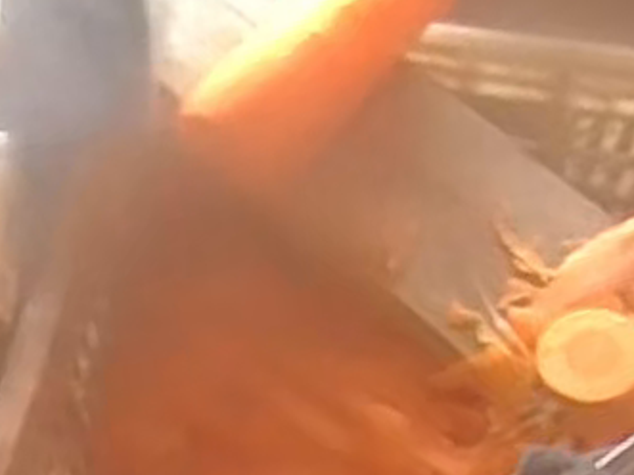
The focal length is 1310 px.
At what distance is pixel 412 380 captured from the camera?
69.6 centimetres

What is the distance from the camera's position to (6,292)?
1.857 ft

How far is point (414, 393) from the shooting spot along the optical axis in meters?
0.692

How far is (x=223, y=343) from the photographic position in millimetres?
753

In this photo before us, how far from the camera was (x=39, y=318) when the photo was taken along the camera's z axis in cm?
58.1

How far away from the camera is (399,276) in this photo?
0.575 m

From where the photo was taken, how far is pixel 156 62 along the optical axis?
0.642 metres

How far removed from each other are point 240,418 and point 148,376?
0.232 ft

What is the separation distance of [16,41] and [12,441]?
7.97 inches

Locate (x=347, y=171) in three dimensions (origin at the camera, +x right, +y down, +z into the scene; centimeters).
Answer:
(1.4, -3.0, 59.0)

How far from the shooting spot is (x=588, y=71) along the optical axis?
0.682 m

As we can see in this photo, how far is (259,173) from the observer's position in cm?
57.8

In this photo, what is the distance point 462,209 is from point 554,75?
13.2 cm

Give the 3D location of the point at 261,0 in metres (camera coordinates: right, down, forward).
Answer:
(-0.028, -0.121, 0.664)

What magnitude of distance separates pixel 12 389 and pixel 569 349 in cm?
23.6

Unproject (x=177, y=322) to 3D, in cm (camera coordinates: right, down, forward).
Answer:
(-8.3, 5.0, 77.6)

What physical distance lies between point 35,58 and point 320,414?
0.764 ft
